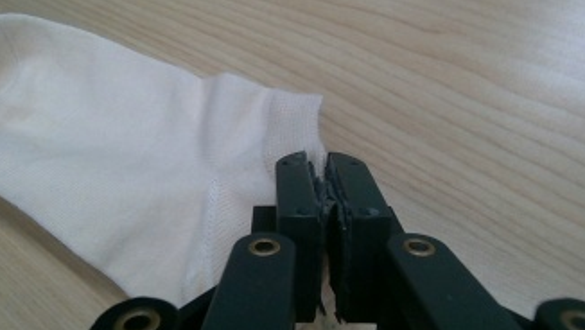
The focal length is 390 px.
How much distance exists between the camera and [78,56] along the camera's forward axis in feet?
0.54

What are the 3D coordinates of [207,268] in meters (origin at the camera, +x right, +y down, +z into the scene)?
(-0.022, 0.027, 0.102)

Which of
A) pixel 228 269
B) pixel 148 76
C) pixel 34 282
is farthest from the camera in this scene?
pixel 148 76

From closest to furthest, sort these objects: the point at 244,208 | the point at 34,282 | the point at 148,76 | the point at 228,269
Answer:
the point at 228,269
the point at 244,208
the point at 34,282
the point at 148,76

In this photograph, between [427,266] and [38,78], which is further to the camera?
[38,78]

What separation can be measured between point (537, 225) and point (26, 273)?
178 mm

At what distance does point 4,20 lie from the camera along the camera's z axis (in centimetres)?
15.8

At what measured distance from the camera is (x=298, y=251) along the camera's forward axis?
0.08 metres

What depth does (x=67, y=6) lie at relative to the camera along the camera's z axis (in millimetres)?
214

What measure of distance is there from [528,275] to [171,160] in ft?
0.40

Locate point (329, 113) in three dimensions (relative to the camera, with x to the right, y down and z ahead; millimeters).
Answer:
(15, -21, 162)

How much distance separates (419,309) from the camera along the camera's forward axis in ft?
0.19

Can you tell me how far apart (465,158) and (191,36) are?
0.454 ft

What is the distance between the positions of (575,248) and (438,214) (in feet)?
0.14

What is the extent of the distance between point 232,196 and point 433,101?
9.6 cm

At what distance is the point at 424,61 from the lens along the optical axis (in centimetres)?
17.2

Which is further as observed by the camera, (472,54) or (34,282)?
(472,54)

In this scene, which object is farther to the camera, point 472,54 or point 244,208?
point 472,54

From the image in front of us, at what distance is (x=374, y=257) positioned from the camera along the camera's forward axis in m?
0.08

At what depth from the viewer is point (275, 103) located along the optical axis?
0.13m

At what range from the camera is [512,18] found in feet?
0.59

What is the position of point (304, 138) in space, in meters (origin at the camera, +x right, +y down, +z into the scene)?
(0.004, -0.008, 0.122)
